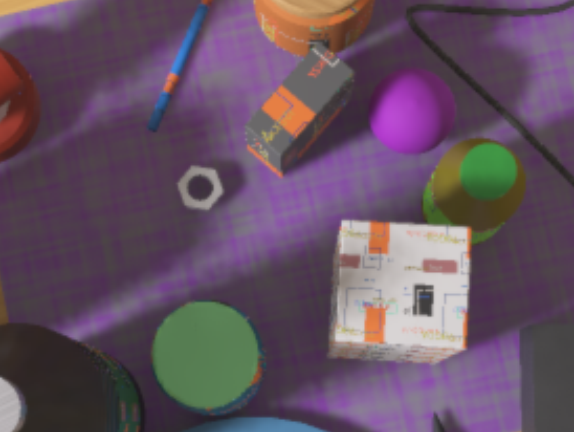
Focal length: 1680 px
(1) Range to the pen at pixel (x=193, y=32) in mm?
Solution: 1077
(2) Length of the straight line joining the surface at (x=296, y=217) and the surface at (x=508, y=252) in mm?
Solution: 135
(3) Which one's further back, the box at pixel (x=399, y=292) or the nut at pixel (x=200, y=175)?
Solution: nut
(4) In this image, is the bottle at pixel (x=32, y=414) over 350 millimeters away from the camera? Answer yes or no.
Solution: yes
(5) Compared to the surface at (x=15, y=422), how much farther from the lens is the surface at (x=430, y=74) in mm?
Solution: 295
